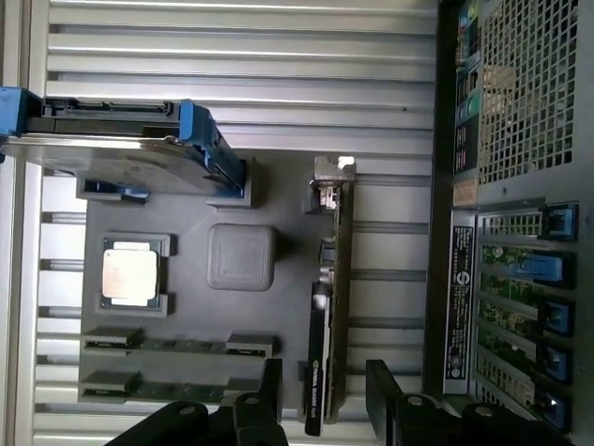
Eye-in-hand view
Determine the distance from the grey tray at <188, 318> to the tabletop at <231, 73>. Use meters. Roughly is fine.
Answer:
about 0.21 meters
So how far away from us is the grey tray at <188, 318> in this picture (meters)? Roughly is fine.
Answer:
about 0.30 meters
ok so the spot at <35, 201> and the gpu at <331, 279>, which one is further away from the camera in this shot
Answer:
the spot at <35, 201>
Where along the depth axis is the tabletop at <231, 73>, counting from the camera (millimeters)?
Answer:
about 312 millimeters
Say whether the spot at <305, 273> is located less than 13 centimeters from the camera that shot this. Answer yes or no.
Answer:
no
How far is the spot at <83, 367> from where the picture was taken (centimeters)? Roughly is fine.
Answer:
about 30 centimeters
